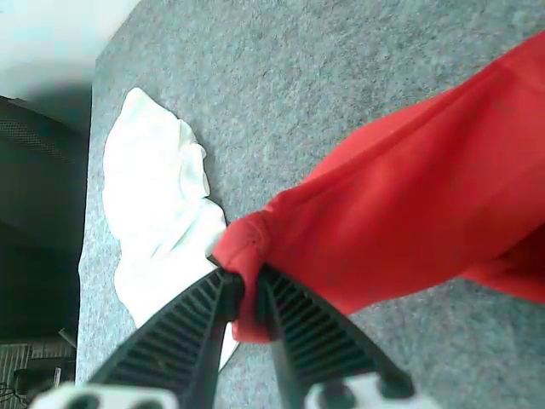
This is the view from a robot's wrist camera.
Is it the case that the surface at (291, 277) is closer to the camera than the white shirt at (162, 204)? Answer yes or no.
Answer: yes
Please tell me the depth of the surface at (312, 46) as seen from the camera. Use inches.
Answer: 10.3
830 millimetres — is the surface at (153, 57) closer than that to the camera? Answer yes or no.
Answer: yes
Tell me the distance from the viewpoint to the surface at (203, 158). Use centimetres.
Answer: 32.2
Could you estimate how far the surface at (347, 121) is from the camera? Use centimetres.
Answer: 23.0
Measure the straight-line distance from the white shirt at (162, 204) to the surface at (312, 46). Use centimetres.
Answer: 16.8
